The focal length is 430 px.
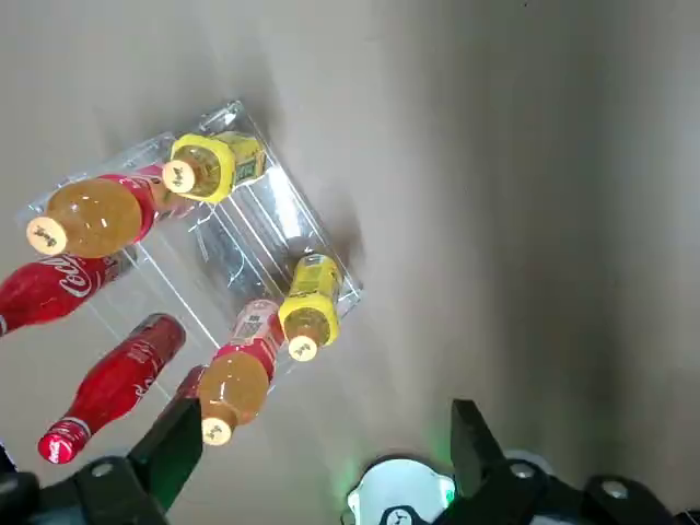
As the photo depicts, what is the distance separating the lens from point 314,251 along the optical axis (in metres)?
0.612

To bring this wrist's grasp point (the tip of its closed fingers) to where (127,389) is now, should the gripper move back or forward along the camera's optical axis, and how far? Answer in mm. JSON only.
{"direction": "forward", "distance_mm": 219}

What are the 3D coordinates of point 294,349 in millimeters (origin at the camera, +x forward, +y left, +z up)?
(415, 56, -79)

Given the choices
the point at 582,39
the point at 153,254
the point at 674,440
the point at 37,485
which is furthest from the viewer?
the point at 674,440

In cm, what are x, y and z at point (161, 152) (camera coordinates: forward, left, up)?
(56.5, 25.5, 15.6)

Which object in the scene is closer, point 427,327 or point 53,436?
point 53,436

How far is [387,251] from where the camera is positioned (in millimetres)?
610

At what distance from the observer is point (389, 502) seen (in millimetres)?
660

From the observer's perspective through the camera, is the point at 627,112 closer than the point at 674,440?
Yes

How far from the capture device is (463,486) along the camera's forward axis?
0.124 m

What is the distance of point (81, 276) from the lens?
369mm

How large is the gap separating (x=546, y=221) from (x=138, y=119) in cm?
57.0

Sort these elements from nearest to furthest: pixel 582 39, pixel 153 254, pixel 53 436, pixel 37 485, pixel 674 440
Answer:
pixel 37 485 → pixel 53 436 → pixel 582 39 → pixel 153 254 → pixel 674 440

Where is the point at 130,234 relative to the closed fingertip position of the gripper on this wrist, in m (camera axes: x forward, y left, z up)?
(0.209, 0.183, 0.080)

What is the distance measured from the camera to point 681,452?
71.5 cm

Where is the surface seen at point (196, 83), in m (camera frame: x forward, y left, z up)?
(0.541, 0.200, 0.238)

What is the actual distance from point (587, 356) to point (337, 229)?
1.435ft

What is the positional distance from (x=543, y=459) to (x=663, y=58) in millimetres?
628

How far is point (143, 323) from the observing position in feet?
1.516

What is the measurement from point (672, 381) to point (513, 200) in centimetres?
40.6

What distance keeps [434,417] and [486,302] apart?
0.218 meters

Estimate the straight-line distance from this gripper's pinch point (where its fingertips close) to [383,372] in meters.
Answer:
0.536

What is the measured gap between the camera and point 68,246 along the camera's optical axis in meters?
0.309

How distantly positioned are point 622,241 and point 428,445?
444 mm

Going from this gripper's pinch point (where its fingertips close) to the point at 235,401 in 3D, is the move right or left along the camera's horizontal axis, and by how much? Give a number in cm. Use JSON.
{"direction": "left", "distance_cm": 9.7}

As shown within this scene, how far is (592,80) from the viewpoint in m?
0.529

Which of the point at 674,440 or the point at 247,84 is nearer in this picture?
the point at 247,84
